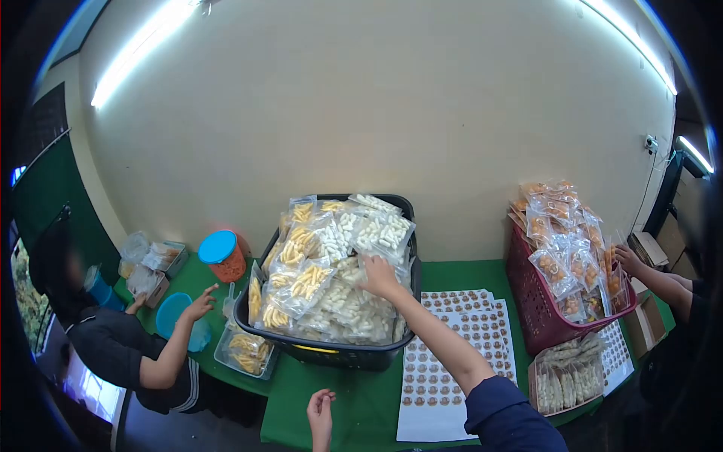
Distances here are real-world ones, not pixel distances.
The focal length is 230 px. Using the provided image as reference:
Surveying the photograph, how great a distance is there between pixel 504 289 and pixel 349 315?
2.306 ft

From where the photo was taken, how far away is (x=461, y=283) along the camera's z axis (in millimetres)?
896

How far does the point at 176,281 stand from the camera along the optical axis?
3.326 ft

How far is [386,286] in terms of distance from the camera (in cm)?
45.9

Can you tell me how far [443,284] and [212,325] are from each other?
3.339 feet

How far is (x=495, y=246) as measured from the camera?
887mm

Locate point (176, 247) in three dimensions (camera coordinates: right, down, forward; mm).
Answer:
(-1253, 117, 1150)

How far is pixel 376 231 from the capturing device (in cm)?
65.0

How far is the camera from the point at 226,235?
94.1 cm

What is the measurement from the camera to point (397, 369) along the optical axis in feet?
2.089

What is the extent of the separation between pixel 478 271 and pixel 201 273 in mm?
1669

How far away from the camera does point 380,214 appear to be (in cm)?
71.1

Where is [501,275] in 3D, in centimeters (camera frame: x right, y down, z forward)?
(60.3, 20.4, 88.4)

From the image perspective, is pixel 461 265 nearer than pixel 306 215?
No

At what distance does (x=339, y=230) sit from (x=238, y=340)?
0.535 m

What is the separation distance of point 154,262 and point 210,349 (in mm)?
769

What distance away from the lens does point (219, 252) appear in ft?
2.866

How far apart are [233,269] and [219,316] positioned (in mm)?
243

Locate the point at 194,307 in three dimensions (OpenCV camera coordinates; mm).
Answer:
(-562, 255, 573)
